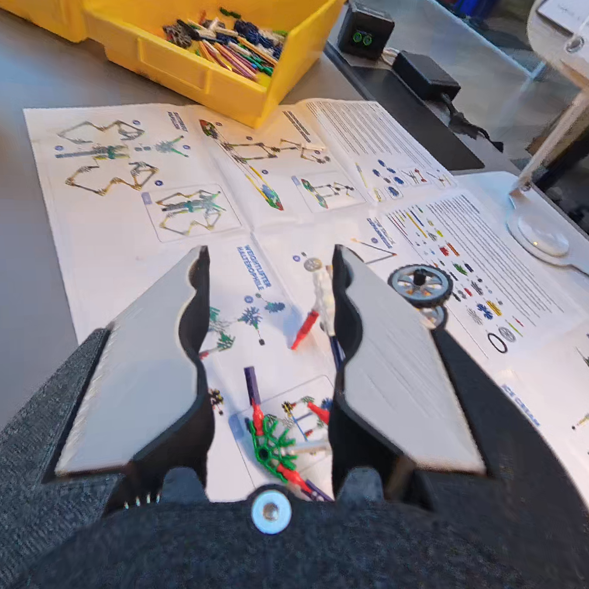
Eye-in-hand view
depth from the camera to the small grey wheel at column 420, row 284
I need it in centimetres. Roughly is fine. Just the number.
26
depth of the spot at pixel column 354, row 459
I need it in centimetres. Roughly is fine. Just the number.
8
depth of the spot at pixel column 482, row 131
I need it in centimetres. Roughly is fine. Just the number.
56
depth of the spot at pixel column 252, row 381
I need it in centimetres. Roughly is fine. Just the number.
21
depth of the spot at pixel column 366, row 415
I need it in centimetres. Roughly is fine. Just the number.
7
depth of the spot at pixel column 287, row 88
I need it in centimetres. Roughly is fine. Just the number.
42
